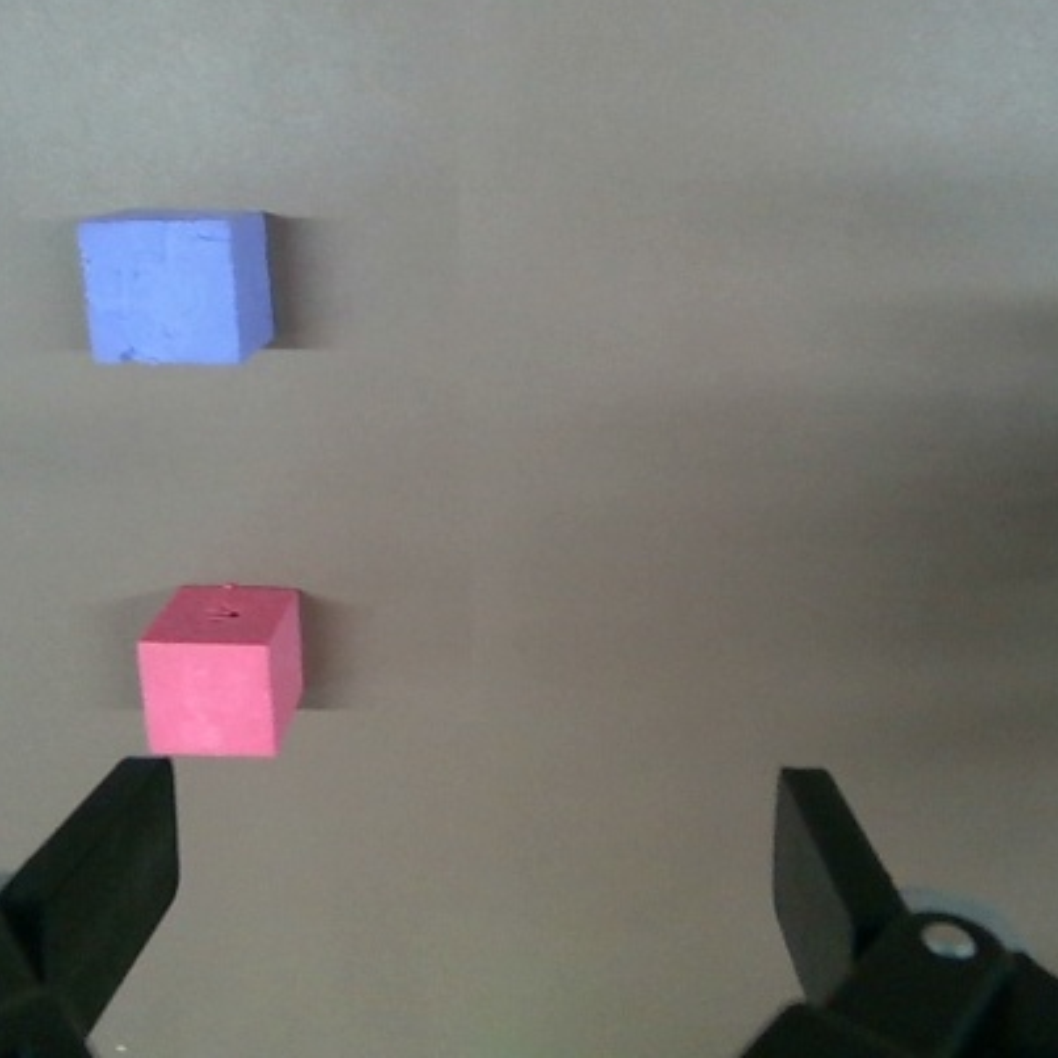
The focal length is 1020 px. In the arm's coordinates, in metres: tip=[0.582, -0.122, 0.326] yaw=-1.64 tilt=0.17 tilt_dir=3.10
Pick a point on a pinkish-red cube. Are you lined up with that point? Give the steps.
Pinkish-red cube: at (221, 652)
Spot straight below the gripper: (515, 395)
Offset right in the image ~ -0.136 m
Offset up in the image ~ -0.106 m
Image right, in the arm's axes = (cos(yaw), sin(yaw)) = (cos(-1.64), sin(-1.64)) = (-0.069, -0.998)
Image up, in the arm's axes = (-sin(yaw), cos(yaw)) = (0.998, -0.069)
Move = offset right * image right + offset up * image up = -0.136 * (-0.069, -0.998) + (-0.106) * (0.998, -0.069) = (-0.096, 0.143) m
New position = tip + move = (0.582, -0.122) + (-0.096, 0.143) = (0.486, 0.021) m
Length of the move = sqrt((-0.096)**2 + 0.143**2) = 0.172 m
Lined up (within 0.02 m)? 0.172 >= 0.02, so no
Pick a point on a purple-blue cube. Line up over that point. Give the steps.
Purple-blue cube: at (174, 282)
Spot straight below the gripper: (515, 395)
Offset right in the image ~ -0.136 m
Offset up in the image ~ 0.063 m
Image right, in the arm's axes = (cos(yaw), sin(yaw)) = (cos(-1.64), sin(-1.64)) = (-0.069, -0.998)
Image up, in the arm's axes = (-sin(yaw), cos(yaw)) = (0.998, -0.069)
Move = offset right * image right + offset up * image up = -0.136 * (-0.069, -0.998) + 0.063 * (0.998, -0.069) = (0.072, 0.131) m
New position = tip + move = (0.582, -0.122) + (0.072, 0.131) = (0.654, 0.009) m
Length of the move = sqrt(0.072**2 + 0.131**2) = 0.149 m
Lined up to begin with (within 0.02 m)? 0.149 >= 0.02, so no
